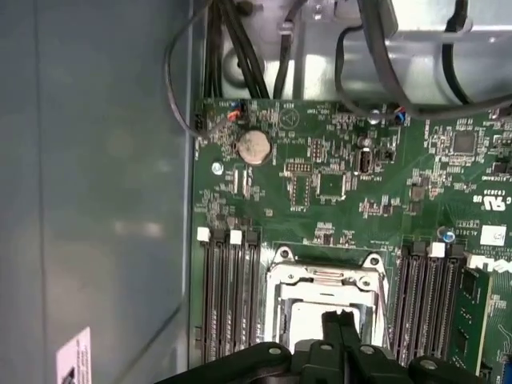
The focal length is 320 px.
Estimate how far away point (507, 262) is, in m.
0.186
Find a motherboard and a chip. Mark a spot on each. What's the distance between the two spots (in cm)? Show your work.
Motherboard: at (328, 210), depth ≈ 19.6 cm
Chip: at (465, 140), depth ≈ 18.1 cm
Offset in the image plane ≈ 8.6 cm
Depth offset = 19.6 - 18.1 = 1.5 cm
Total distance = √(offset in the image plane² + depth offset²) = √(8.6² + 1.5²) = 8.7 cm
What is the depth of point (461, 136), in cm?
18.1
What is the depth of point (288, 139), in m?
0.195
